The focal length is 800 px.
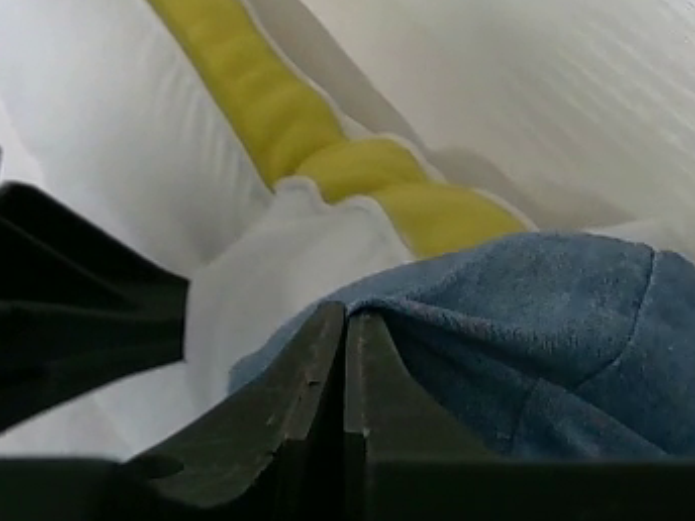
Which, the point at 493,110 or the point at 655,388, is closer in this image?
the point at 655,388

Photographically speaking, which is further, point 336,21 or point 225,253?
point 336,21

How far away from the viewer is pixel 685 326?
0.483ft

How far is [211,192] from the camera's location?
25.5 cm

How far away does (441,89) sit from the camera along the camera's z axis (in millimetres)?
266

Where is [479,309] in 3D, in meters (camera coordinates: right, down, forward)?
(0.024, 0.009, 0.143)

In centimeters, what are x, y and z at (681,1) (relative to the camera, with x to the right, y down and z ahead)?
(8.7, -6.7, 19.8)

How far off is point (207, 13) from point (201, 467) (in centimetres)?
23.6

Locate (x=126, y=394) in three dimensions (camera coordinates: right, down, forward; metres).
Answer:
(-0.077, 0.047, 0.283)

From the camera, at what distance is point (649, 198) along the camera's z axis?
21.2 cm

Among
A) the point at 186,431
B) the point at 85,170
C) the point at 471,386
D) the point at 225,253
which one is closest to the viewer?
the point at 186,431

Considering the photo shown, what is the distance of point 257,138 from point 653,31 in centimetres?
12.3

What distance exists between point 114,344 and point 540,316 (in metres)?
0.125

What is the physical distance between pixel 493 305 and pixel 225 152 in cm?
13.6

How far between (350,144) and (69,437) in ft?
0.550

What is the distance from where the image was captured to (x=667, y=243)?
20.9 cm

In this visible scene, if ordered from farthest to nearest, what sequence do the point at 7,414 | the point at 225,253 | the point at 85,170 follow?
the point at 85,170
the point at 225,253
the point at 7,414

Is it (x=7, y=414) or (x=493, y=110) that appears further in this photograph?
(x=493, y=110)

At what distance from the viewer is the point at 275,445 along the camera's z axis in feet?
0.271

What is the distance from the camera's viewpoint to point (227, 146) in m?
0.255

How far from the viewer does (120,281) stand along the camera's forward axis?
23.3cm

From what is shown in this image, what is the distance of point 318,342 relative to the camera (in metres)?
0.119
